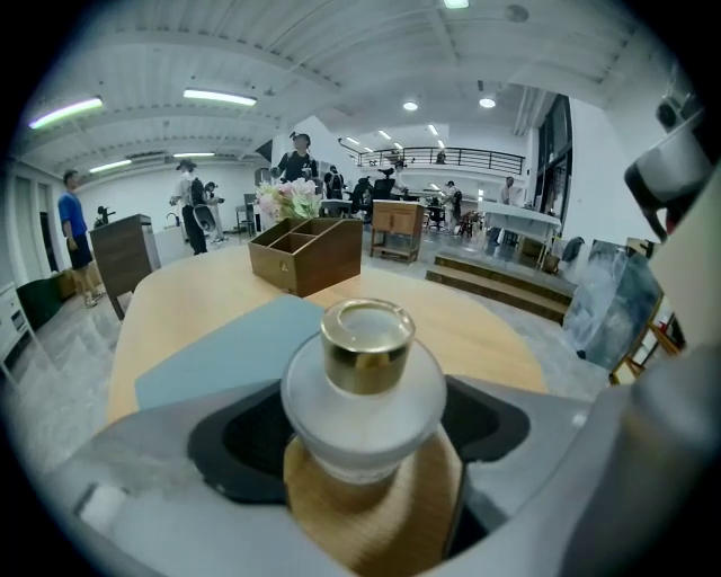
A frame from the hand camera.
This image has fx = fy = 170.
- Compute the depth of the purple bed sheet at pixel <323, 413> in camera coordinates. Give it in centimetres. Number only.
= Not found.
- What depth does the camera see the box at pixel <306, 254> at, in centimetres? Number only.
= 23.0
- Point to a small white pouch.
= Not in the image.
